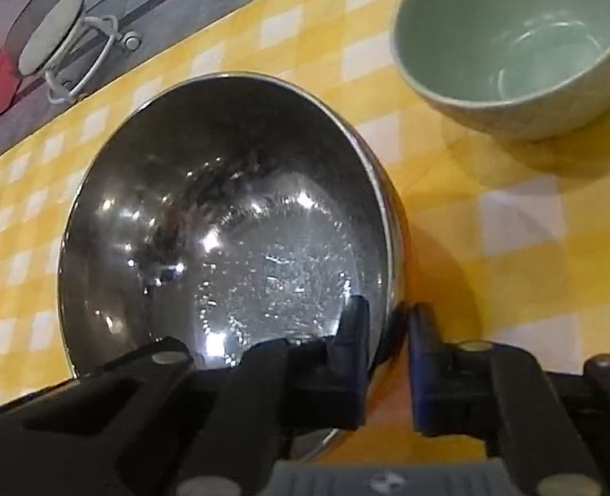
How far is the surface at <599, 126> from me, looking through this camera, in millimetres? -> around 200 millimetres
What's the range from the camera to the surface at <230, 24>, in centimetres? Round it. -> around 38 centimetres
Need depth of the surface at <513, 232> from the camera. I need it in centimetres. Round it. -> around 21 centimetres
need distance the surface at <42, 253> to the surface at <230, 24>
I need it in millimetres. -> around 207 millimetres
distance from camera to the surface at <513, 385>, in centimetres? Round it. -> around 8 centimetres
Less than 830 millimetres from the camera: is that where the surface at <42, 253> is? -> yes
